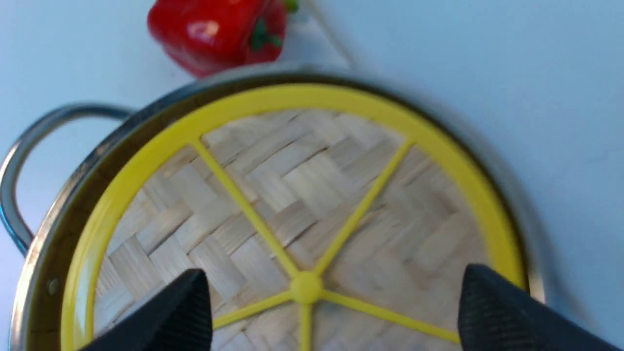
The estimated depth of the spot at pixel x=165, y=25 from the camera is 28.9 centimeters.
The scene depth at the spot at pixel x=148, y=52 is 33.3 centimeters.
As the crow flies, the spot at pixel x=322, y=254 to the spot at pixel x=148, y=52 is 22.7 centimeters.
